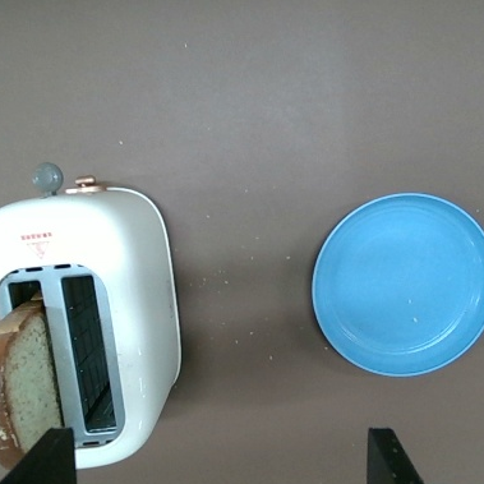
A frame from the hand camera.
The vertical direction in the image that takes the gripper toward the toaster at <87, 245> is up.
Best lateral move for the gripper to clear the bread slice at <15, 382>: right.
In image terms, the vertical direction the bread slice at <15, 382> must move to reach the toaster at <87, 245> is up.
Direction to move the gripper sideways, away from the toaster at <87, 245>: right.
